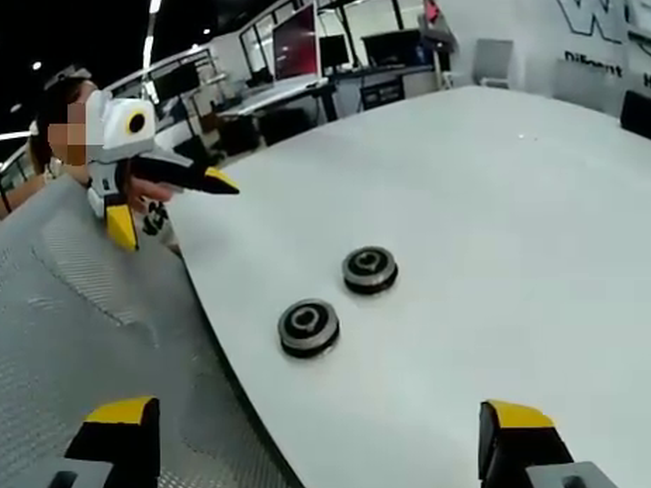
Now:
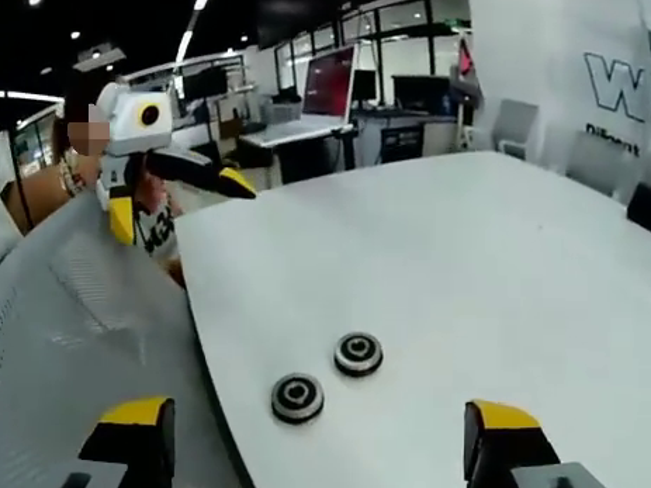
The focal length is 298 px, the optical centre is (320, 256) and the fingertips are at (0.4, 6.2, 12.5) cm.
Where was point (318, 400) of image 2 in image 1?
[331, 324]
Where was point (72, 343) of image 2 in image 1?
[52, 304]
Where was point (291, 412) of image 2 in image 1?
[302, 342]
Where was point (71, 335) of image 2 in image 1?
[52, 298]
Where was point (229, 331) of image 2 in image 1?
[228, 279]
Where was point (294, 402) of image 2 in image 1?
[304, 330]
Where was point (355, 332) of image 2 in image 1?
[362, 248]
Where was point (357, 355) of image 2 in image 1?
[368, 268]
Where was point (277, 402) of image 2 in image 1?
[286, 334]
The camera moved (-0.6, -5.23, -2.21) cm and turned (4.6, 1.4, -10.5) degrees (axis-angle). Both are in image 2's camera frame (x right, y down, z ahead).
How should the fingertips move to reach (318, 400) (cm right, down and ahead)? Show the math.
Same point in image 1: (331, 324)
Lens distortion: too large to triangulate
Depth: about 21.2 cm
Right of the camera: about -0.2 cm
Down from the camera: about 11.2 cm
From the fingertips = (right, down, depth) - fingertips = (-0.2, 11.2, 21.2) - (0.4, 6.2, 12.5) = (-0.6, 5.0, 8.7) cm
If I closed now, would that point be between the fingertips? no
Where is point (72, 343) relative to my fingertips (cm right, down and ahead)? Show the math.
Same point in image 1: (52, 304)
Lens distortion: too large to triangulate
Depth: about 14.5 cm
Right of the camera: about -17.1 cm
Down from the camera: about 6.0 cm
From the fingertips = (right, down, depth) - fingertips = (-17.1, 6.0, 14.5) - (0.4, 6.2, 12.5) = (-17.5, -0.2, 2.0) cm
If I closed now, would that point be between the fingertips? no
